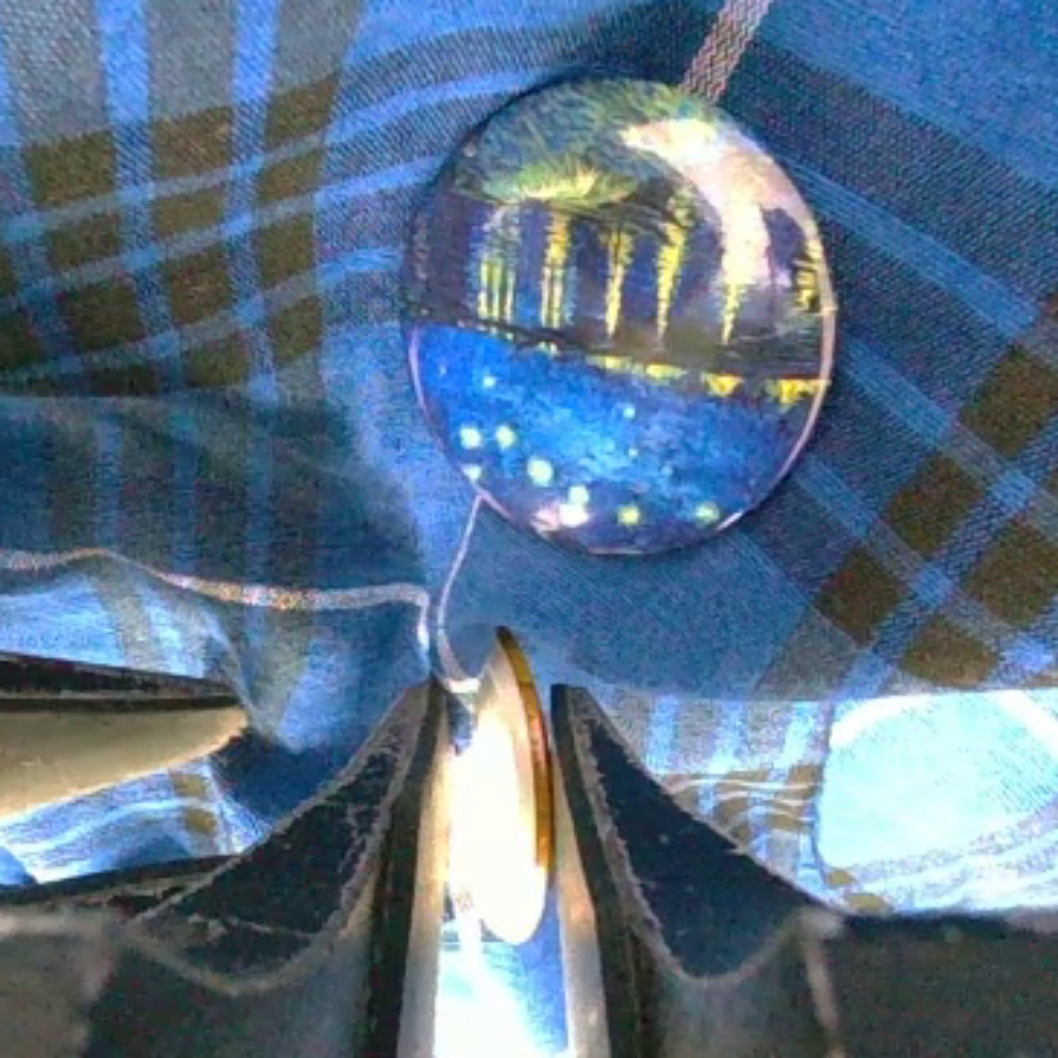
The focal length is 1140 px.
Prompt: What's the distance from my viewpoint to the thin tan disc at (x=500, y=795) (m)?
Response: 0.140

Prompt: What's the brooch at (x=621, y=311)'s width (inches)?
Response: 1.6

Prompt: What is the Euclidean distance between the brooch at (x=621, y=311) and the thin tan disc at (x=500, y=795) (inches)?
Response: 2.6

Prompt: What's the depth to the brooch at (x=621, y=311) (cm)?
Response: 10.0

